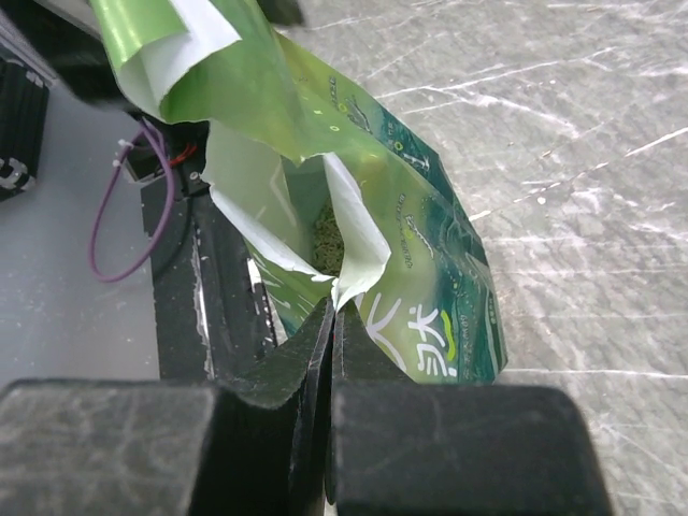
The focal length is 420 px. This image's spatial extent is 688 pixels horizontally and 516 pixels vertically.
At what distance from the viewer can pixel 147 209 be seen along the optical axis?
1.591ft

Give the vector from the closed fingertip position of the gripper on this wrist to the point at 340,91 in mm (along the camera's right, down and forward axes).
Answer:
(0, -86, 24)

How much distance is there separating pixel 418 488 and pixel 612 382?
0.317 metres

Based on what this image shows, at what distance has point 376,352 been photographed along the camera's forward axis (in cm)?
9.5

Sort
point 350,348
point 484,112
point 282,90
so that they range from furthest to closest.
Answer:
1. point 484,112
2. point 282,90
3. point 350,348

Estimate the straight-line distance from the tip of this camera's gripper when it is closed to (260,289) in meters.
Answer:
0.265

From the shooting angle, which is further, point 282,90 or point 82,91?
point 82,91

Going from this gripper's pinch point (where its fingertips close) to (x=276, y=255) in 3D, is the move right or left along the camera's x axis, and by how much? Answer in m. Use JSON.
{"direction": "left", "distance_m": 0.020}

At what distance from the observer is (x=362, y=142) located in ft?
0.492

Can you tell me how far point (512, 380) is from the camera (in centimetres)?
30.5

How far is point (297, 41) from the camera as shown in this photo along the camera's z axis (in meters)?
0.533

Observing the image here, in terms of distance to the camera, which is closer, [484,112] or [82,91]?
[82,91]

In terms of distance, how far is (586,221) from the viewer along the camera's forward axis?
334 millimetres

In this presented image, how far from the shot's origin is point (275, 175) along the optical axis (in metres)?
0.145

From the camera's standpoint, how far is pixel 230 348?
0.382 metres

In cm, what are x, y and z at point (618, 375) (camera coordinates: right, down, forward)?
(18.2, 8.2, 28.6)

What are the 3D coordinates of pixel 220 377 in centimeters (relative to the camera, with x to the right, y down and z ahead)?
(-11.6, 10.8, 37.2)

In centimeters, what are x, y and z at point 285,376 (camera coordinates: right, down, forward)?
(-1.3, 2.3, 8.0)

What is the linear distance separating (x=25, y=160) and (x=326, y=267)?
60.5 cm

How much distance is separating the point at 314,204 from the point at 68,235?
48.7 cm

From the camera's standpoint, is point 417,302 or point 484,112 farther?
point 484,112

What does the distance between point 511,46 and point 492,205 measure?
18.5cm

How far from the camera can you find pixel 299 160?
12.1cm

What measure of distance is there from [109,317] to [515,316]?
39.7 centimetres

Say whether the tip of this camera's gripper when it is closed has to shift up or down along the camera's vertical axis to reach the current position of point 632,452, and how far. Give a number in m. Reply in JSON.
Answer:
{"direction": "down", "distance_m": 0.107}

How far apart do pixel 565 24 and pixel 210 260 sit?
429 mm

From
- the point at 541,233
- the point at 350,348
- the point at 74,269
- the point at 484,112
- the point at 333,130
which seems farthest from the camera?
the point at 74,269
